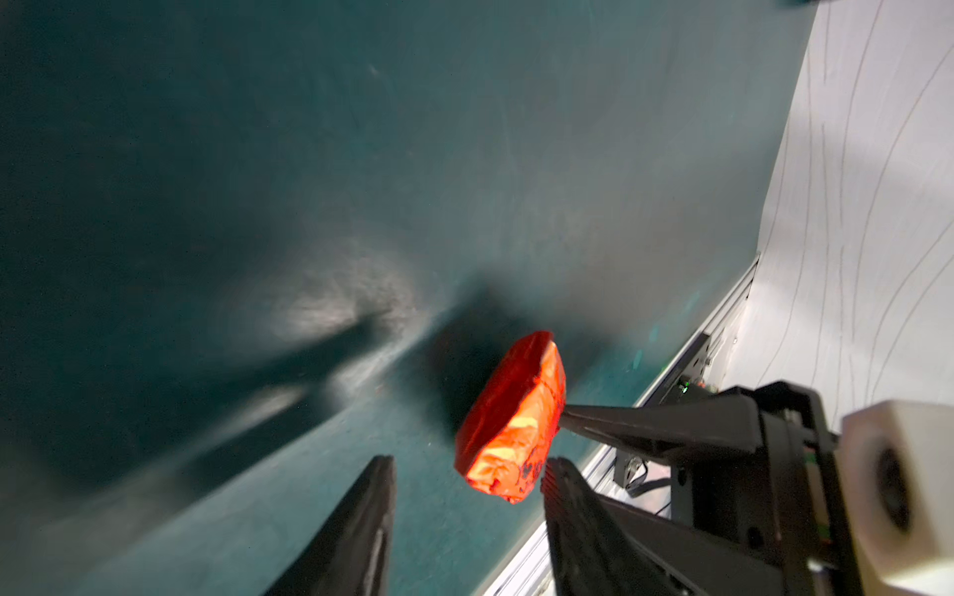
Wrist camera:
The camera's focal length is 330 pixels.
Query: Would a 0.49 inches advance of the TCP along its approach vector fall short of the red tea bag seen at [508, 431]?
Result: Yep
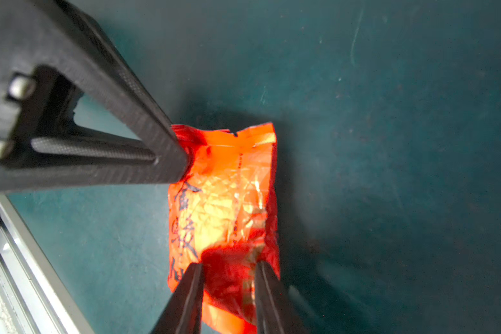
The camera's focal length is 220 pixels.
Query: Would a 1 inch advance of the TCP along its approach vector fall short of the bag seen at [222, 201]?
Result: Nope
